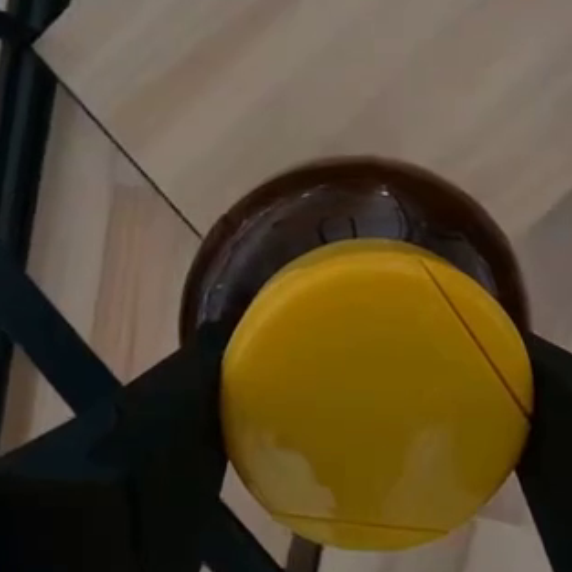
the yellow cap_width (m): 0.04
